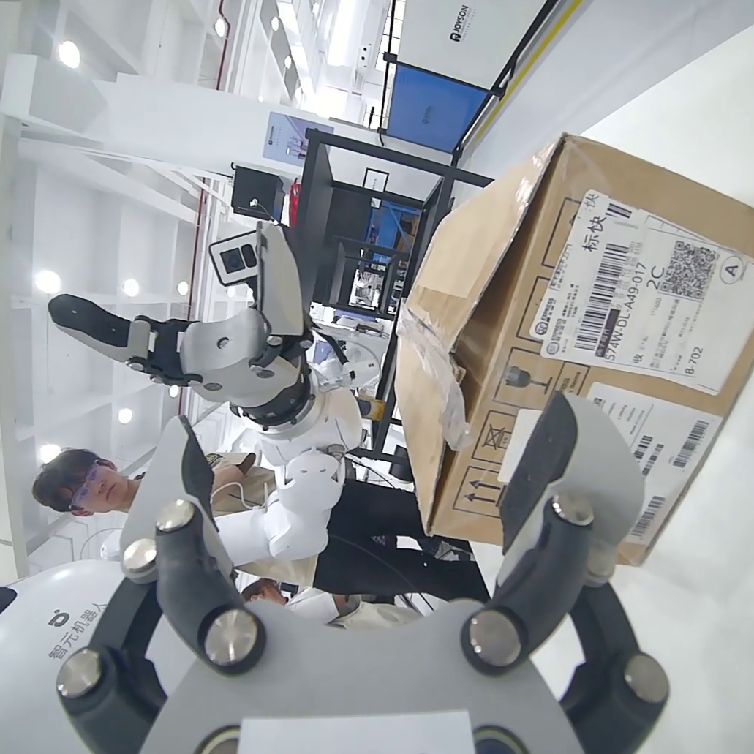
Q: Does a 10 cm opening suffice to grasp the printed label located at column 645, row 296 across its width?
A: yes
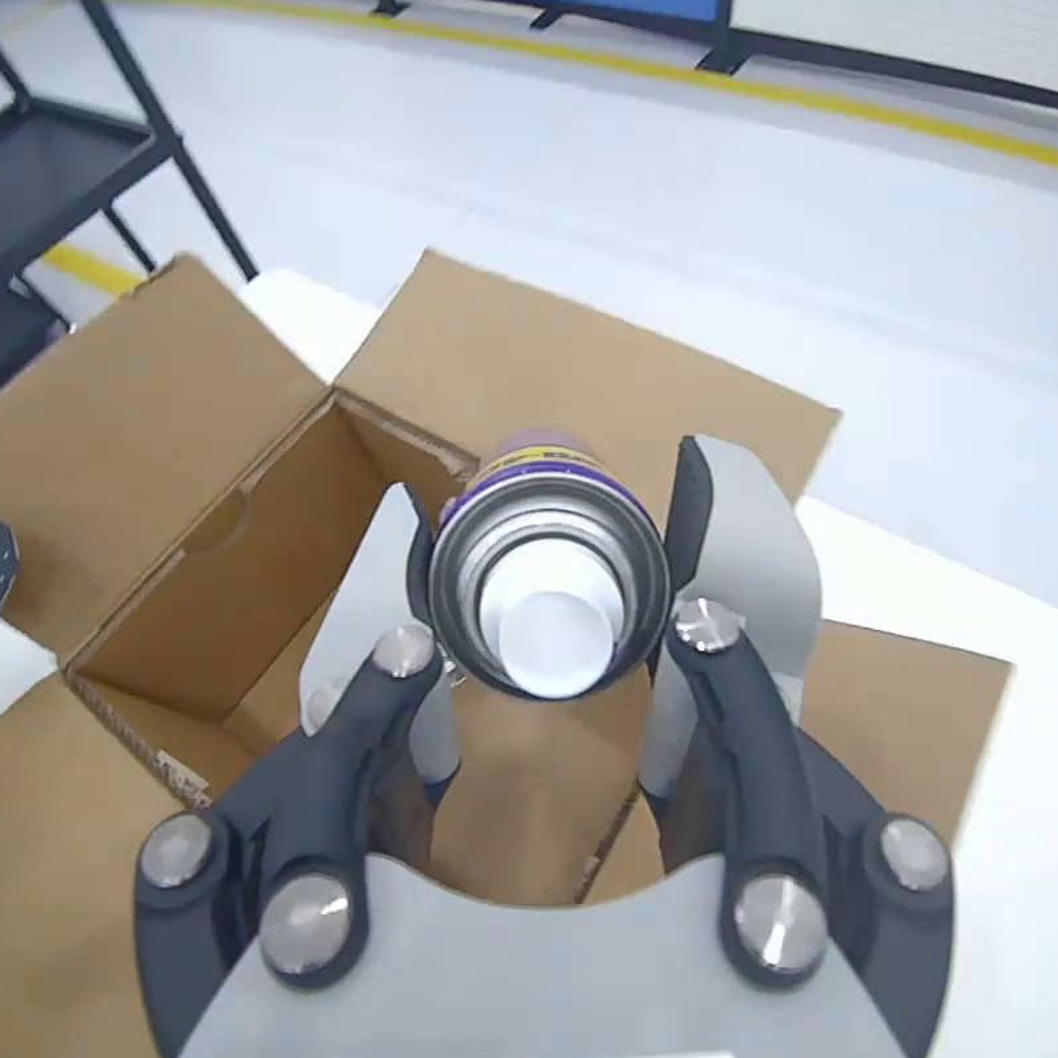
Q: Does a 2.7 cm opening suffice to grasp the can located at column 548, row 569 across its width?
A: no
